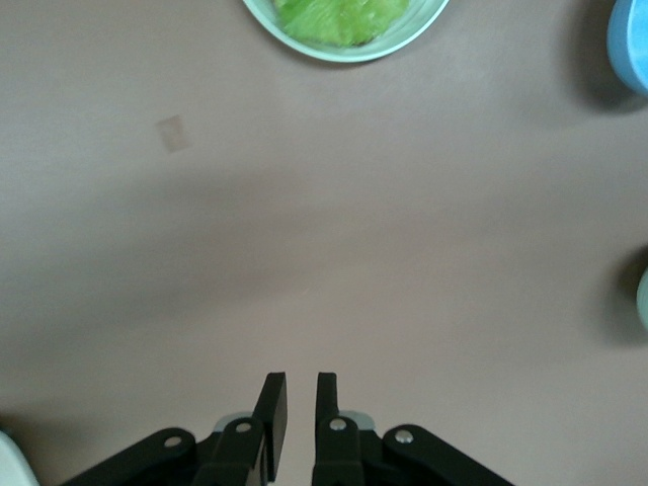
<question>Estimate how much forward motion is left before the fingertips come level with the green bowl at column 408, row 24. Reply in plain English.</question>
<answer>Estimated 19.2 cm.</answer>
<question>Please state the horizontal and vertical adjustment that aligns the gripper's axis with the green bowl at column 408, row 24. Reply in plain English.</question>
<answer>Move the gripper 8.0 cm right and 23.8 cm up.</answer>
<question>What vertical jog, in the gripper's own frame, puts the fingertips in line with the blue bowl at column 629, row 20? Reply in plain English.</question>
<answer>In the gripper's frame, the vertical correction needed to align with the blue bowl at column 629, row 20 is 23.1 cm up.</answer>
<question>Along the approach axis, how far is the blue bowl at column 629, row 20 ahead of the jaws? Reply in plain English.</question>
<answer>I'd say 17.3 cm.</answer>
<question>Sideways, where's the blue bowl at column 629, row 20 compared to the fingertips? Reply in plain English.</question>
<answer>Close to 25.4 cm right.</answer>
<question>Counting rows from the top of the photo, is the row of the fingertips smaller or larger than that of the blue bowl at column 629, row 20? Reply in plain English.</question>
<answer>The row number is larger for the fingertips.</answer>
